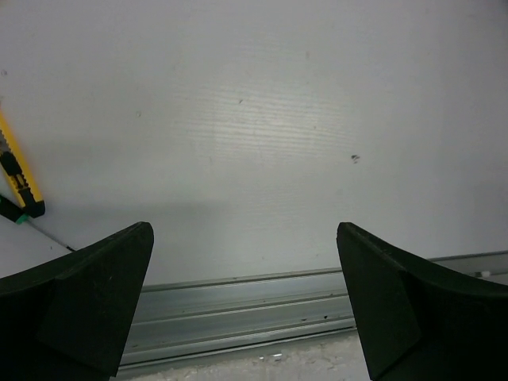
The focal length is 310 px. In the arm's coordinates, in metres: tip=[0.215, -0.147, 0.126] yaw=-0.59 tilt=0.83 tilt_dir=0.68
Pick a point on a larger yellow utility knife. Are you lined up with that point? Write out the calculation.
Larger yellow utility knife: at (14, 166)
Spot straight below the gripper: (205, 198)
Error right in the image ≈ -0.137 m
Error up in the image ≈ 0.031 m
Image right, in the arm's axes = (cos(yaw), sin(yaw)) = (cos(-0.59), sin(-0.59)) = (0.831, -0.556)
Image up, in the arm's axes = (-sin(yaw), cos(yaw)) = (0.556, 0.831)
Move = error right · image right + error up · image up = -0.137 · (0.831, -0.556) + 0.031 · (0.556, 0.831) = (-0.097, 0.102) m
Target = tip + move = (0.215, -0.147) + (-0.097, 0.102) = (0.118, -0.045) m
Distance to move = √((-0.097)² + 0.102²) = 0.141 m
Lined up (within 0.02 m)? 0.141 ≥ 0.02, so no
